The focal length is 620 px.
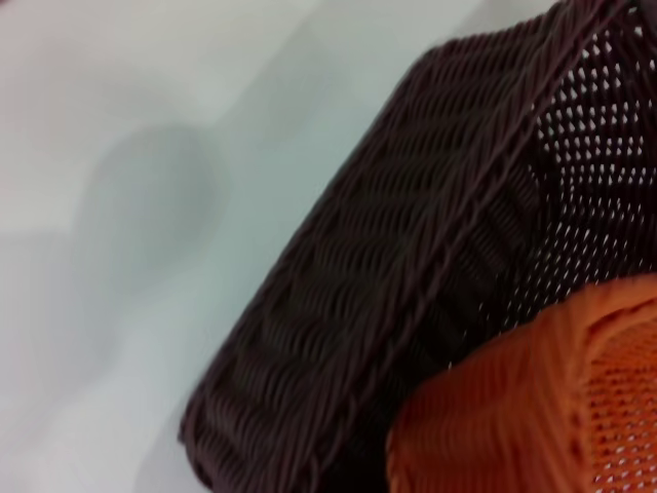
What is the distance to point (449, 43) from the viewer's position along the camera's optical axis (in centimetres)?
30.5

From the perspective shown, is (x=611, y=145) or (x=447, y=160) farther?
(x=611, y=145)

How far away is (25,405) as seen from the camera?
22.1cm

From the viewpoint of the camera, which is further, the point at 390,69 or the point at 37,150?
the point at 390,69

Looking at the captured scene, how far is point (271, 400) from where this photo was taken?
212 millimetres

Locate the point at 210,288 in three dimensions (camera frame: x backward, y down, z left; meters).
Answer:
(-0.263, 0.017, 0.053)

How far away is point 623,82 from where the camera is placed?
0.308 metres

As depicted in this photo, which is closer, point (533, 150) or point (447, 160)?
point (447, 160)

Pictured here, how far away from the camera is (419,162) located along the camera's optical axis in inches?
9.96

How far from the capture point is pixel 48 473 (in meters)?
0.230

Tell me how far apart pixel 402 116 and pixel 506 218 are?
118 millimetres

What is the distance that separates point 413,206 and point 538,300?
0.579 feet

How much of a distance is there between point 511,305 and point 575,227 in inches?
2.45

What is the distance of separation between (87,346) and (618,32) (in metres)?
0.266

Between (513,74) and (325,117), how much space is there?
88 mm

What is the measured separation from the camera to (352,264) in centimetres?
23.9

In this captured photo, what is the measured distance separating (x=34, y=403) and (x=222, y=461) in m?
0.070

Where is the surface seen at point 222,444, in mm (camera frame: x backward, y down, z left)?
(-227, 71, 41)

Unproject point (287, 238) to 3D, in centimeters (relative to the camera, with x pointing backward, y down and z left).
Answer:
(-28.5, -0.4, 2.2)

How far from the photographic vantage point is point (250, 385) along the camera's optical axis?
0.232 meters

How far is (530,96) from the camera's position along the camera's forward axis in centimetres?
22.8
